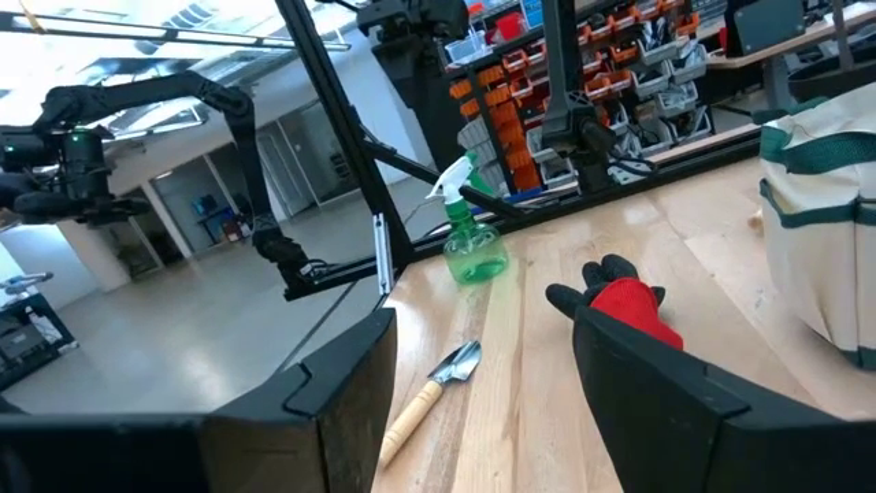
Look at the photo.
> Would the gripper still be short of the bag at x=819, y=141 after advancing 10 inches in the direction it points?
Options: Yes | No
No
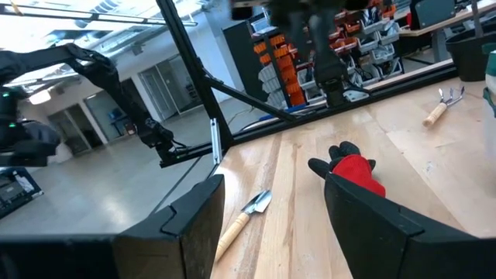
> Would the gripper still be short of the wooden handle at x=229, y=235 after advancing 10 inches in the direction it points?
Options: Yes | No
No
